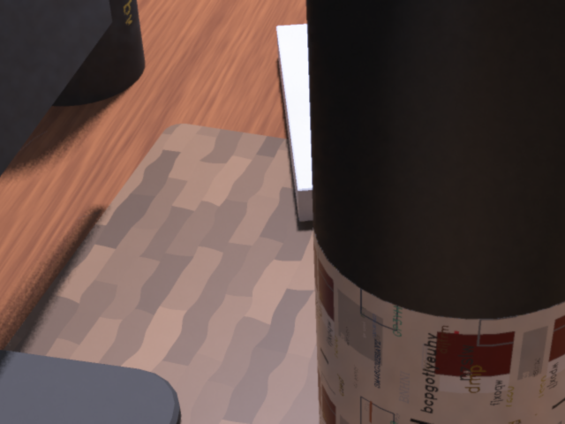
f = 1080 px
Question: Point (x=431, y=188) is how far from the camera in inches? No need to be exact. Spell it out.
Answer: Ten inches

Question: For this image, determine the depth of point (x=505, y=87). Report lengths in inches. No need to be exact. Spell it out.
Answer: Nine inches

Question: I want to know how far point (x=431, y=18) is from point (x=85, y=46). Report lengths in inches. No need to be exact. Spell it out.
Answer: Twelve inches

